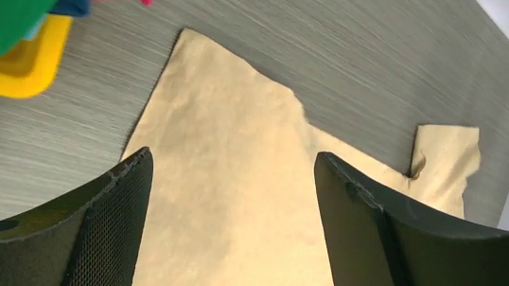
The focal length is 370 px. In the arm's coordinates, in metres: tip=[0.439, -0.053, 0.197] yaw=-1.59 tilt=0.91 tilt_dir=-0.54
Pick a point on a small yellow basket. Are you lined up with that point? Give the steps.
Small yellow basket: at (26, 62)
Spot straight below the gripper: (115, 111)
Offset right in the image ≈ -0.064 m
Offset up in the image ≈ 0.038 m
Image right, in the arm's axes = (cos(yaw), sin(yaw)) = (cos(-1.59), sin(-1.59)) = (-0.019, -1.000)
Image up, in the arm's axes = (-sin(yaw), cos(yaw)) = (1.000, -0.019)
Move = offset right × image right + offset up × image up = -0.064 × (-0.019, -1.000) + 0.038 × (1.000, -0.019) = (0.039, 0.063) m
Goal = tip + move = (0.439, -0.053) + (0.039, 0.063) = (0.478, 0.010) m
Distance to move = √(0.039² + 0.063²) = 0.074 m
Lined up (within 0.02 m)? 0.074 ≥ 0.02, so no
